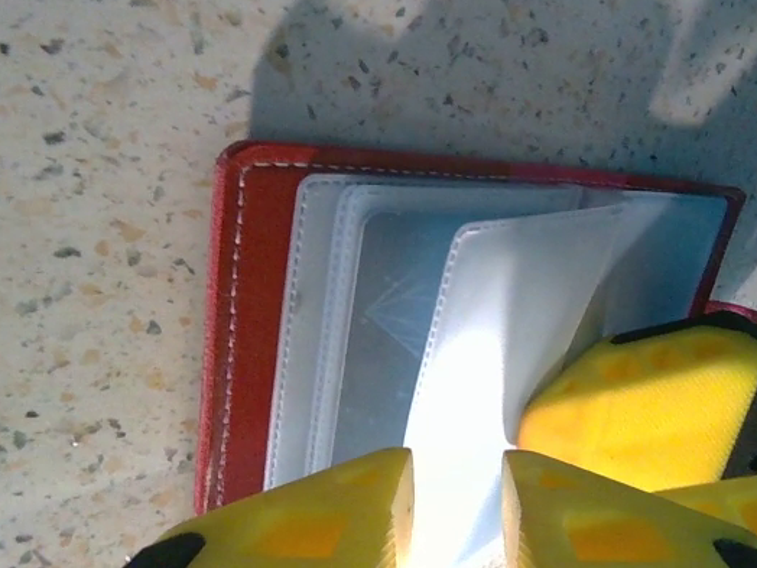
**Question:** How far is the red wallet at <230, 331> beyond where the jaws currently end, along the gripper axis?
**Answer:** about 0.7 centimetres

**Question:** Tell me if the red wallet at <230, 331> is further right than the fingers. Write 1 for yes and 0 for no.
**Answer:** 0

